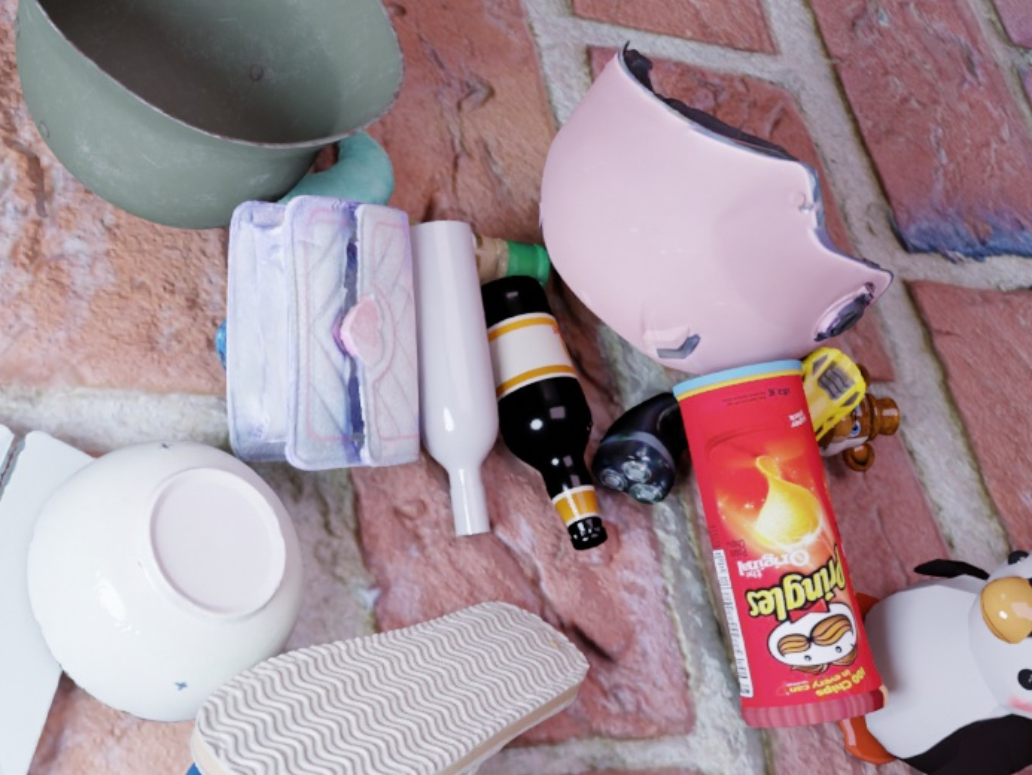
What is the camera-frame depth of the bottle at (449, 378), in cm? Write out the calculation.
Edges: (449, 220), (465, 536)
True size across the view ~ 20.1 cm
Apparent size = sqrt((465 - 449)**2 + (536 - 220)**2) = 316 px
Focal length ~ 1370 px
Depth = focal length * true size / apparent size = 1370 * 20.1 / 316 = 87.1 cm
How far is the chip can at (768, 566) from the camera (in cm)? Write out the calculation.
Edges: (744, 365), (818, 724)
True size across the view ~ 22.9 cm
Apparent size = sqrt((818 - 744)**2 + (724 - 365)**2) = 367 px
Depth = focal length * true size / apparent size = 1370 * 22.9 / 367 = 85.5 cm
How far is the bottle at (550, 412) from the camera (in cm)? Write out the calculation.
Edges: (536, 280), (573, 546)
True size across the view ~ 17.4 cm
Apparent size = sqrt((573 - 536)**2 + (546 - 280)**2) = 269 px
Depth = focal length * true size / apparent size = 1370 * 17.4 / 269 = 88.6 cm
